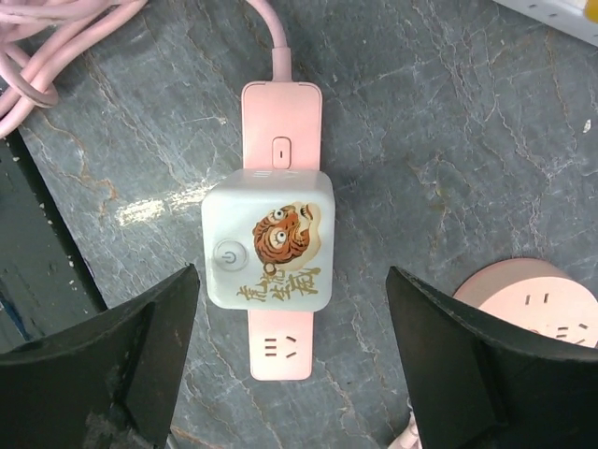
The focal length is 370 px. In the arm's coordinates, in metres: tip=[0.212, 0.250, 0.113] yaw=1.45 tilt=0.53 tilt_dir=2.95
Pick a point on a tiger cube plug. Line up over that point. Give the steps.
Tiger cube plug: at (266, 220)
Where the gripper would land: (291, 264)
Gap right in the image ~ -0.010 m
Gap up in the image ~ 0.020 m
Image right, in the arm's axes = (cos(yaw), sin(yaw)) = (cos(1.45), sin(1.45)) = (0.121, 0.993)
Image up, in the arm's axes = (-sin(yaw), cos(yaw)) = (-0.993, 0.121)
Move = gap right * image right + gap up * image up = -0.010 * (0.121, 0.993) + 0.020 * (-0.993, 0.121) = (-0.021, -0.008) m
Target = tip + move = (0.212, 0.250) + (-0.021, -0.008) = (0.191, 0.242) m
Length of the move = sqrt((-0.021)**2 + (-0.008)**2) = 0.022 m
Already lined up (within 0.02 m)? 0.022 >= 0.02, so no
